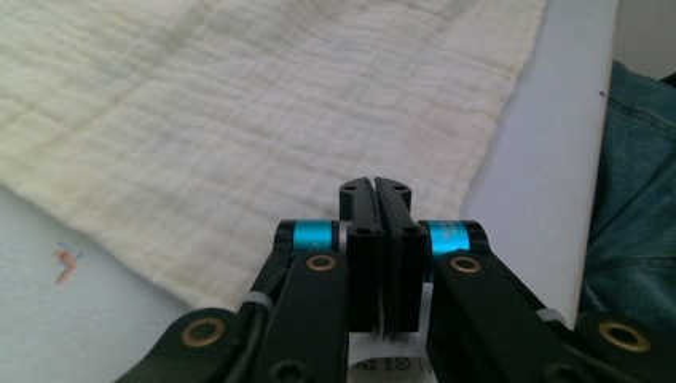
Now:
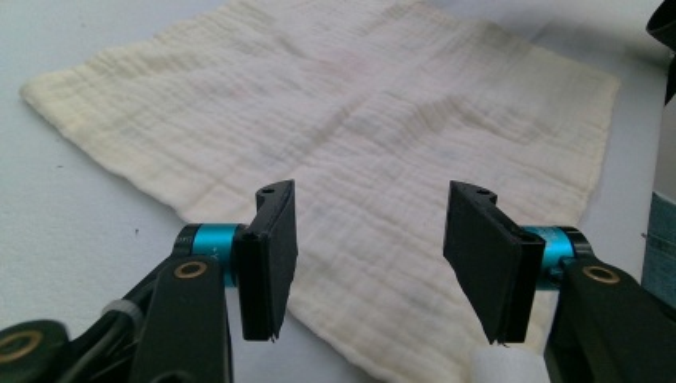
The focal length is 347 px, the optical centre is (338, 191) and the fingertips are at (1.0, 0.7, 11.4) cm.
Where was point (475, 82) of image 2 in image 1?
out of view
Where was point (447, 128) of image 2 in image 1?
[347, 12]
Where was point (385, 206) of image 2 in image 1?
[256, 117]
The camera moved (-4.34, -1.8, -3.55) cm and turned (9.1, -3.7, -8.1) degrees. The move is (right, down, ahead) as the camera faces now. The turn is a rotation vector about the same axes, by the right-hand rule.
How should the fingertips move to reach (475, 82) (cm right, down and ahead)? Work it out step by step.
Match in image 1: out of view, so can't triangulate
Estimated depth ≈ 25.3 cm
Right of the camera = (x - centre x) × depth / focal length = (475 - 338) × 25.3 / 347 = 10.0 cm
Down from the camera = (y - centre y) × depth / focal length = (82 - 191) × 25.3 / 347 = -7.9 cm
From the fingertips = (right, down, depth) - fingertips = (10.0, -7.9, 25.3) - (1.0, 0.7, 11.4) = (9.0, -8.6, 13.9) cm
Between the fingers? no
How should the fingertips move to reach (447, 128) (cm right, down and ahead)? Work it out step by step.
Match in image 1: (347, 12)
Lens distortion: small
Corrected for the turn = (347, 12) rotated by (-9.1, 3.7, 8.1) degrees = (388, 80)
Disparity in x = 388 - 447 = -59 px
Pixels from centre = 388 - 338 = 50 px
Depth = (focal length × move right - pixels from centre × move ahead) / disparity = (347 × (-4.34) - 50 × (-3.55)) / (-59) = (-1505.98 - (-177.5)) / (-59) = -1328.48 / (-59) = 22.5 cm
Right of the camera = (x - centre x) × depth / focal length = (447 - 338) × 22.5 / 347 = 7.1 cm
Down from the camera = (y - centre y) × depth / focal length = (128 - 191) × 22.5 / 347 = -4.1 cm
From the fingertips = (right, down, depth) - fingertips = (7.1, -4.1, 22.5) - (1.0, 0.7, 11.4) = (6.1, -4.8, 11.1) cm
Between the fingers? no
